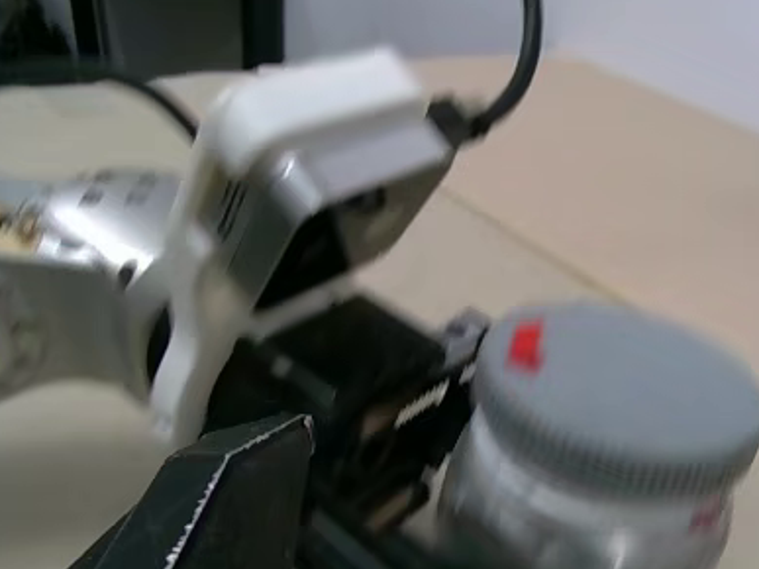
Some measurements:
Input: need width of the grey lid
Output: Around 49 millimeters.
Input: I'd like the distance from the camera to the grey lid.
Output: Around 133 millimeters.
